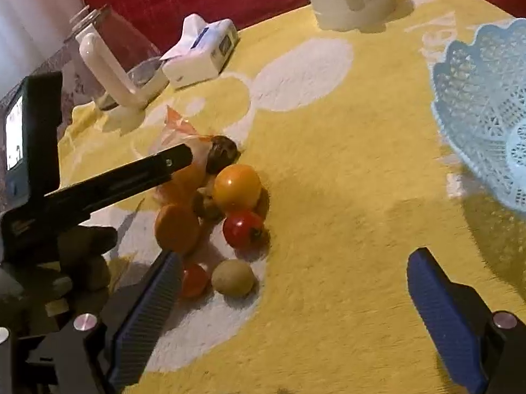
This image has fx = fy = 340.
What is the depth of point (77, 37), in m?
0.432
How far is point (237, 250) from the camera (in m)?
0.240
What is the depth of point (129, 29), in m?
0.503
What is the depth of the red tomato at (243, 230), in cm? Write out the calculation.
Actual span: about 2.6 cm
Edges: (241, 211), (245, 248)
Apparent span = sqrt((245 - 241)^2 + (248 - 211)^2) = 37 px
Depth = focal length * actual span / apparent span = 340 * 2.6 / 37 = 23.9 cm
